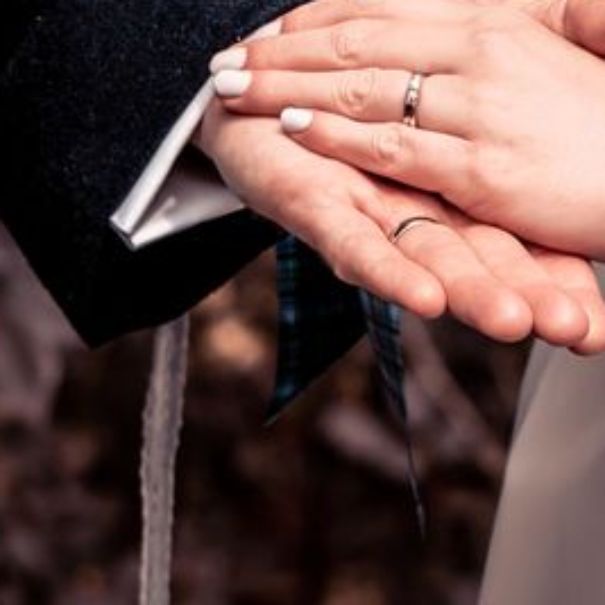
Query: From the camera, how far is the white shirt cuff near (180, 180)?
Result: 86 cm
